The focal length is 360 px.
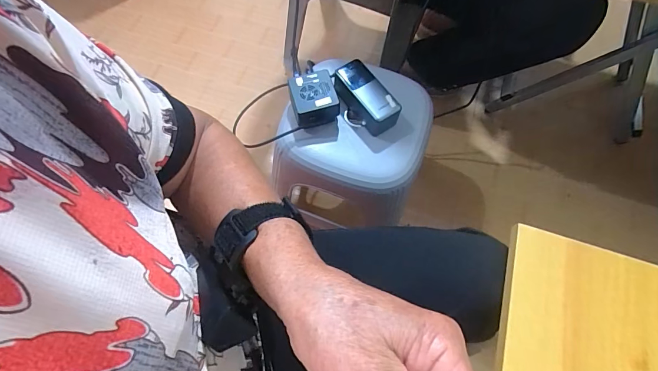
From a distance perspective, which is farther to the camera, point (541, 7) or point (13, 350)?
point (541, 7)

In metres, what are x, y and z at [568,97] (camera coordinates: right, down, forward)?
(0.747, -0.277, 1.176)

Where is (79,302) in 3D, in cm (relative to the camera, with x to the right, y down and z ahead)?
(-10.7, 5.0, 14.7)

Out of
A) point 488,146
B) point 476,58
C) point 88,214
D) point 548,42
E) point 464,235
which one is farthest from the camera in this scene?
point 488,146

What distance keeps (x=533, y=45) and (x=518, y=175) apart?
0.36 m

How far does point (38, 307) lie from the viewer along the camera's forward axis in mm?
137

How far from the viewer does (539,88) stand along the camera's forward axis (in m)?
0.93

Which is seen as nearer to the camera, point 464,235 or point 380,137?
point 464,235

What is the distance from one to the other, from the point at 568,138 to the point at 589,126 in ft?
0.21

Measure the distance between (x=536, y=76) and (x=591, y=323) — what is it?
88.0 cm

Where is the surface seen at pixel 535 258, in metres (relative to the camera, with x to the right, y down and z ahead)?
(0.192, 0.068, 0.352)

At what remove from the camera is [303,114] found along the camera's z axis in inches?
23.17

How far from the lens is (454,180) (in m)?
0.95

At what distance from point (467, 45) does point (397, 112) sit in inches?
12.41

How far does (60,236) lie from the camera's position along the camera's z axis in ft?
0.48

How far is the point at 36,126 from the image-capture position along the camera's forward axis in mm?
147

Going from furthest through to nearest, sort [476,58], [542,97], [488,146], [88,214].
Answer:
[542,97] → [488,146] → [476,58] → [88,214]

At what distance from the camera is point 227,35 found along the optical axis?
1.10 metres

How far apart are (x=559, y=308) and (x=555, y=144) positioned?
96.1 cm

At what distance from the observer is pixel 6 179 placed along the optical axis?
0.13 metres

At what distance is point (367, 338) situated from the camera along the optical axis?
0.16m

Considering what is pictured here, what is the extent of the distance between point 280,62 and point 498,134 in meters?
0.66

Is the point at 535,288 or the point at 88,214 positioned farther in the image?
the point at 535,288
